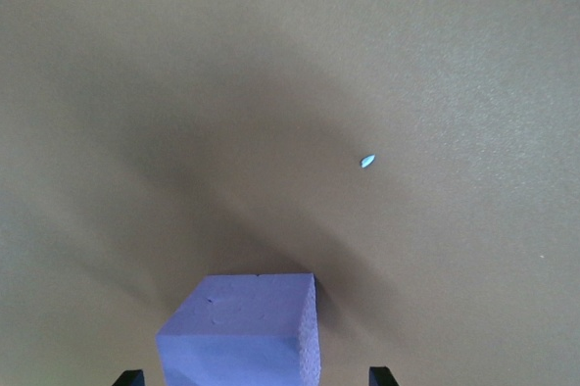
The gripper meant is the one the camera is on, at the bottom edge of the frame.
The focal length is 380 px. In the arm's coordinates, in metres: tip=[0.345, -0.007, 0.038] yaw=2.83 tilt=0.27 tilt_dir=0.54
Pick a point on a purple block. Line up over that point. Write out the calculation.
Purple block: at (239, 345)
Going straight down, the gripper lands at: (257, 374)
Gap right in the picture ≈ -0.003 m
Gap up in the picture ≈ 0.024 m
Picture right, in the arm's axes = (cos(yaw), sin(yaw)) = (cos(2.83), sin(2.83)) = (-0.952, 0.307)
Picture up, in the arm's axes = (-sin(yaw), cos(yaw)) = (-0.307, -0.952)
Move = gap right * picture right + gap up * picture up = -0.003 * (-0.952, 0.307) + 0.024 * (-0.307, -0.952) = (-0.005, -0.024) m
New position = tip + move = (0.345, -0.007) + (-0.005, -0.024) = (0.340, -0.031) m
Distance to move = sqrt((-0.005)^2 + (-0.024)^2) = 0.025 m
Lined up before the move (within 0.02 m)? 0.025 >= 0.02, so no
